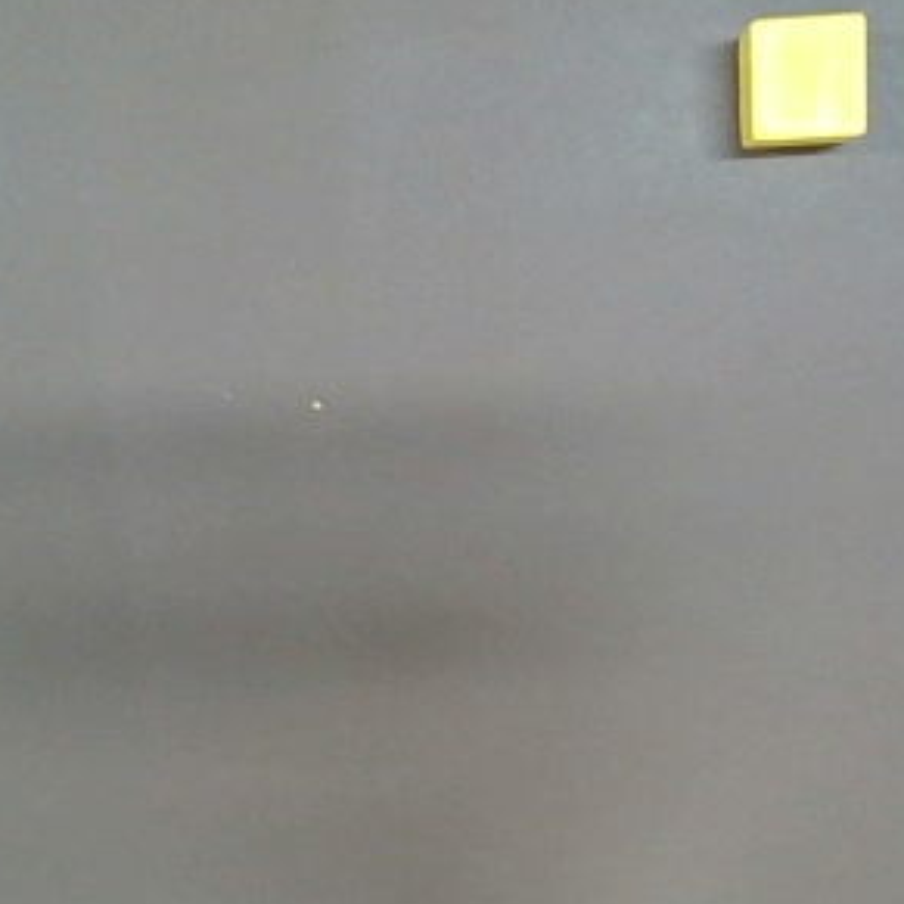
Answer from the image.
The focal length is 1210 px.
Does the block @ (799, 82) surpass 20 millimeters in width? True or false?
true

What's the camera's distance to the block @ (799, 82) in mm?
512 millimeters

